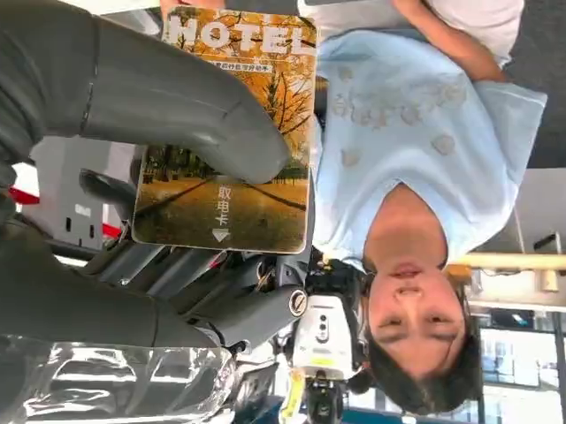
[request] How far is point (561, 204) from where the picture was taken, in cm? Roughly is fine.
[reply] 258 cm
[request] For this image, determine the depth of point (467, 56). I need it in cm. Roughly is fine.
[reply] 74 cm
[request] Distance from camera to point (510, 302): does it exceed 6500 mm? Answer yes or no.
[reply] no
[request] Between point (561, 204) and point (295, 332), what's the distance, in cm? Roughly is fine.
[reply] 205 cm
